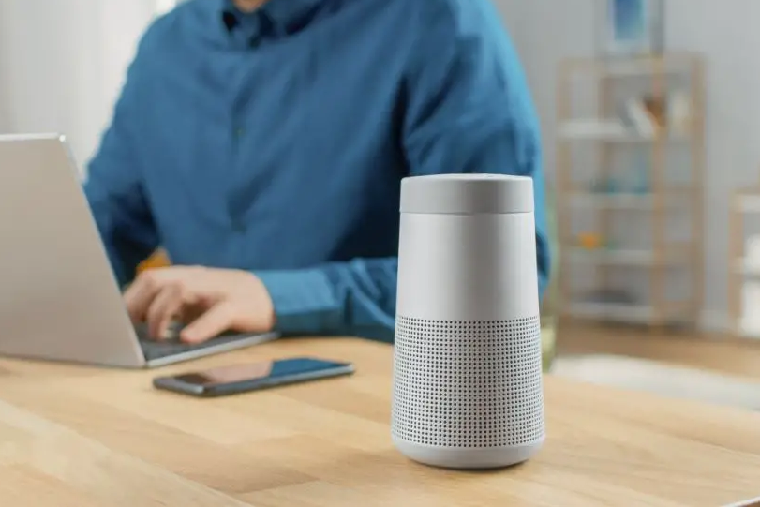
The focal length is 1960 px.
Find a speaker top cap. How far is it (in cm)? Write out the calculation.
Pixel: (467, 194)
Edge pixels: (401, 194), (534, 193)
Span in the image = √((534 − 401)² + (194 − 193)²) = 133 px
True span ≈ 8.2 cm
Distance = focal length × true span ÷ span in the image = 1960 × 8.2 ÷ 133 = 120.8 cm
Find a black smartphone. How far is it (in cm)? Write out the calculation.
Pixel: (252, 376)
Edge pixels: (153, 384), (350, 366)
Span in the image = √((350 − 153)² + (384 − 366)²) = 198 px
True span ≈ 14.8 cm
Distance = focal length × true span ÷ span in the image = 1960 × 14.8 ÷ 198 = 146.5 cm
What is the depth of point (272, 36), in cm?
205.9
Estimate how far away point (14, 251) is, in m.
1.55
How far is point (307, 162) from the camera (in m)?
2.02
